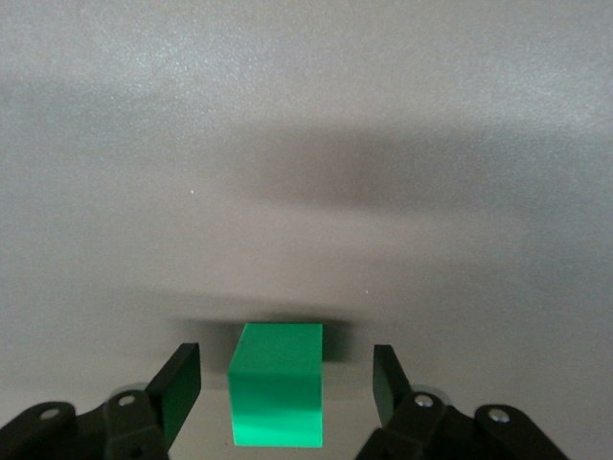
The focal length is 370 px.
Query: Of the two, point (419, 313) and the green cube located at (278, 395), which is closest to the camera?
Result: green cube located at (278, 395)
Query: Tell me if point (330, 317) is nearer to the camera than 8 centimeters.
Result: No
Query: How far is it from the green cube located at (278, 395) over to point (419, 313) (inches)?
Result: 2.7
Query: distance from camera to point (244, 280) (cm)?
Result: 16.1
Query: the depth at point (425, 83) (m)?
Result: 0.136
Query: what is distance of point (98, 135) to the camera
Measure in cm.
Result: 14.5
